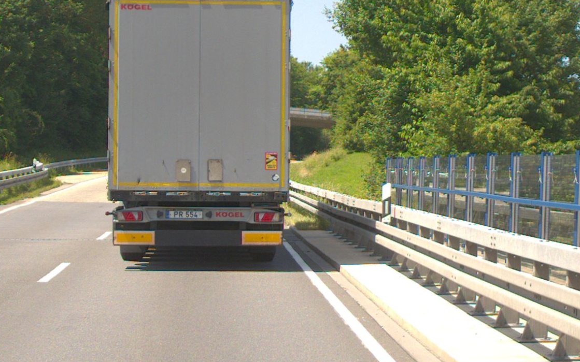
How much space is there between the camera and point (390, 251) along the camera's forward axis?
2772 cm

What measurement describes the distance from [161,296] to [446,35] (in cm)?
3598

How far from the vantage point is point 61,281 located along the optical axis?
22466 millimetres

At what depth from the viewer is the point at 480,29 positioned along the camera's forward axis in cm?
5395

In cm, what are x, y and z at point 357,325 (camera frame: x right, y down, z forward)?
(64, 136, 1676)

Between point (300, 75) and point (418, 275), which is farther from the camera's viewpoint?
point (300, 75)

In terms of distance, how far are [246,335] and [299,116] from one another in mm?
8736

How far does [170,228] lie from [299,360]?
35.4ft

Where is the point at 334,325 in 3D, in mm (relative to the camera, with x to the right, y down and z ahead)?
(414, 1353, 16725)

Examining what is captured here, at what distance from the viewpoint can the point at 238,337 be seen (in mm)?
15572

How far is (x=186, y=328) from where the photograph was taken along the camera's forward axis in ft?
53.8

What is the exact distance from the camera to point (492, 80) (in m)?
53.1

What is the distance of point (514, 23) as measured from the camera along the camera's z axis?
179ft

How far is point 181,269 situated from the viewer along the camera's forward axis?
25.0 metres

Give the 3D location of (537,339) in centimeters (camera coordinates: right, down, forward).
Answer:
(200, 127, 1437)

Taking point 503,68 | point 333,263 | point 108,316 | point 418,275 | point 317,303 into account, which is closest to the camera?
point 108,316

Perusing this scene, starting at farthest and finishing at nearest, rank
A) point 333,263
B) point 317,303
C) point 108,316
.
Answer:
1. point 333,263
2. point 317,303
3. point 108,316

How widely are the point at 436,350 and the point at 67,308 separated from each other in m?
5.08

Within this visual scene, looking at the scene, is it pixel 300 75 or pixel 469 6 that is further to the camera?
pixel 469 6

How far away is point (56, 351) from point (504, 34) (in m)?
41.3

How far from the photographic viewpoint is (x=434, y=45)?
54791 millimetres

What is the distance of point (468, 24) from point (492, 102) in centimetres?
316

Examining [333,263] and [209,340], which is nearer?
[209,340]
